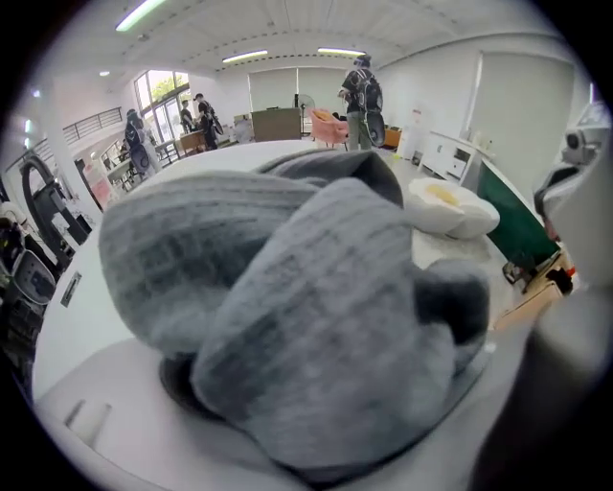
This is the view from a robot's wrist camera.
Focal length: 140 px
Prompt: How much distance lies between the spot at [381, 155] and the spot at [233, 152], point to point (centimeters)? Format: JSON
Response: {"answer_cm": 313.0}

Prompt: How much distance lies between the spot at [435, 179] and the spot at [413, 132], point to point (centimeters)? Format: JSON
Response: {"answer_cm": 214.1}

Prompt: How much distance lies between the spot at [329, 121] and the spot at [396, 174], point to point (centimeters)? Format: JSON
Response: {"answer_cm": 144.8}

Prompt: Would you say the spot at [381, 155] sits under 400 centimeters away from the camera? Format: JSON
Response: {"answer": true}

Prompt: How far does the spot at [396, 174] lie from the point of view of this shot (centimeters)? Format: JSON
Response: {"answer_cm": 182.3}

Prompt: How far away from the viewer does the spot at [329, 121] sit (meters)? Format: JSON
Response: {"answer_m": 2.054}

